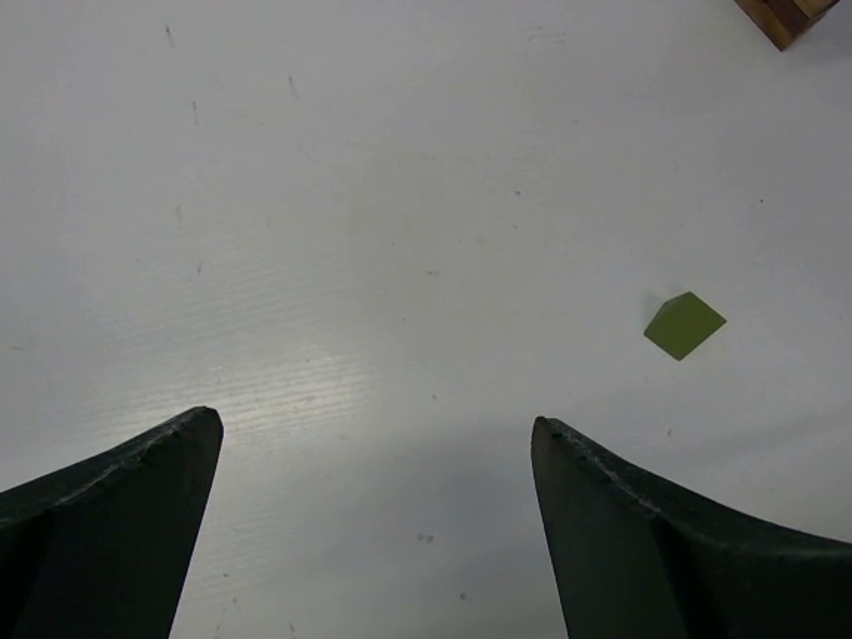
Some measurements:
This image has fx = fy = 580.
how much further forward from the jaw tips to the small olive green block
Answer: ~0.163 metres.
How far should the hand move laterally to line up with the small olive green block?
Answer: 0.181 metres right.
